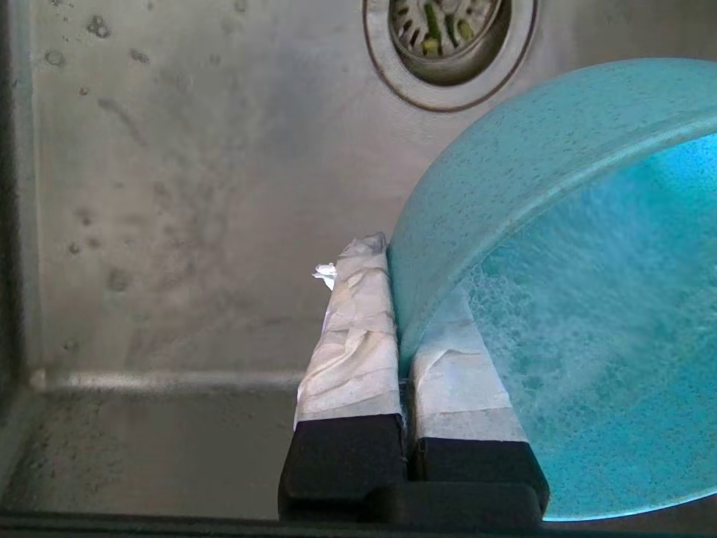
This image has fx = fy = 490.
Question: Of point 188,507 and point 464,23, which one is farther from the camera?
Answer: point 464,23

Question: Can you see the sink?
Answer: yes

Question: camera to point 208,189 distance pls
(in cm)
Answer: 30.1 cm

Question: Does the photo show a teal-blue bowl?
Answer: yes

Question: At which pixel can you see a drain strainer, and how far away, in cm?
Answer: 446,37, 31.3 cm

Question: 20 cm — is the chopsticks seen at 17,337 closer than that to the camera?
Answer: No chopsticks in view, so I can't say.

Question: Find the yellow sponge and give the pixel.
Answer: I can't spot any yellow sponge.

